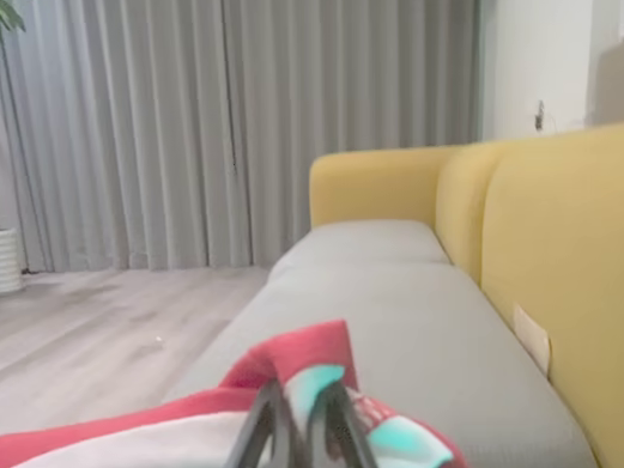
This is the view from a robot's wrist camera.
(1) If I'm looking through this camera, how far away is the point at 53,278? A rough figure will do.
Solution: About 12 ft from the camera.
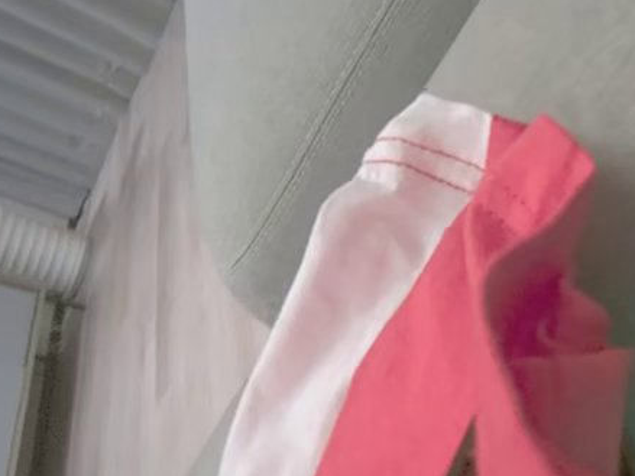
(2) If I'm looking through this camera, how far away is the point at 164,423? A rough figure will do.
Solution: About 6 ft from the camera.
